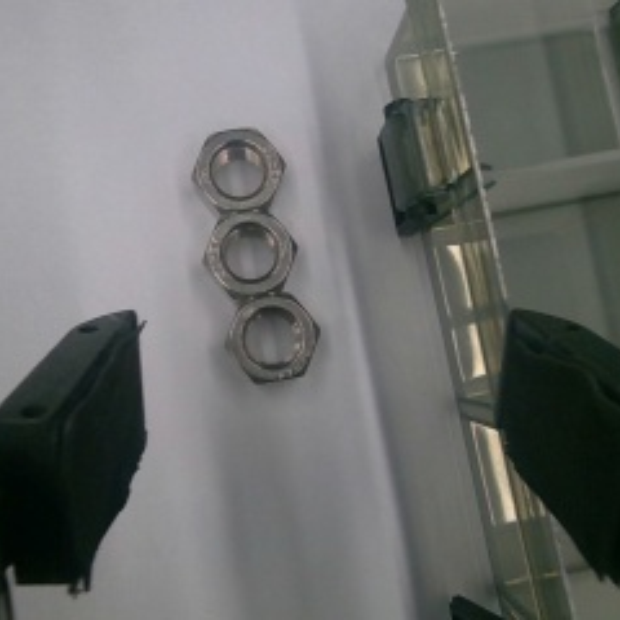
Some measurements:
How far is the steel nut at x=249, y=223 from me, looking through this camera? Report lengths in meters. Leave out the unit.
0.140
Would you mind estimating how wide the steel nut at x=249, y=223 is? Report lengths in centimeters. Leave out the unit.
2.1
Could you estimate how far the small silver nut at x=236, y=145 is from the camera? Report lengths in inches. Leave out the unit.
5.6
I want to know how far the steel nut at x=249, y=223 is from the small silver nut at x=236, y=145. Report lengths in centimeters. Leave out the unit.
2.1
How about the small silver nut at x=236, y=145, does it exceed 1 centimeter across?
yes
